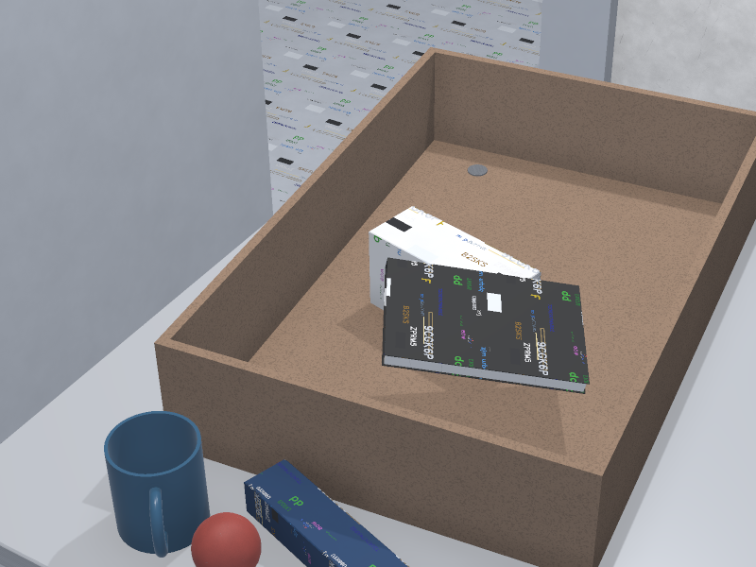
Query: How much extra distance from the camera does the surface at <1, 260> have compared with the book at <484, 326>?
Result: approximately 1.0 ft
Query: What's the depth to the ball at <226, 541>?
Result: approximately 3.7 ft
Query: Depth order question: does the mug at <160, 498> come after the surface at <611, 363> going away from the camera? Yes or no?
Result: no
